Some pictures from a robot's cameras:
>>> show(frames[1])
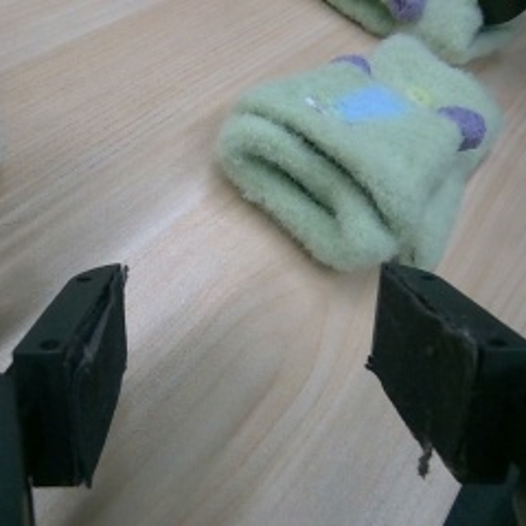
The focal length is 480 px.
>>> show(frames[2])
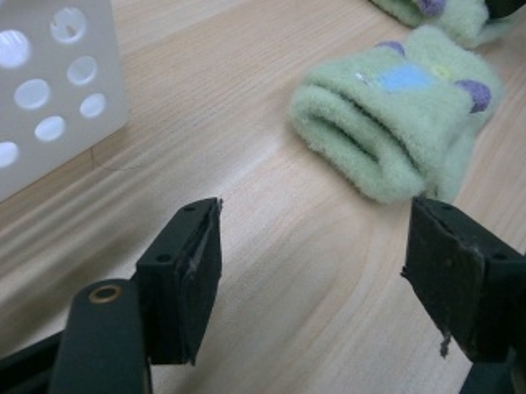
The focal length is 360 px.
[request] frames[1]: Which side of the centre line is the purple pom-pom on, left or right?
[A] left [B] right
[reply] [B]
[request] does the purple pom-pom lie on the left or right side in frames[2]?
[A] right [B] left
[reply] [A]
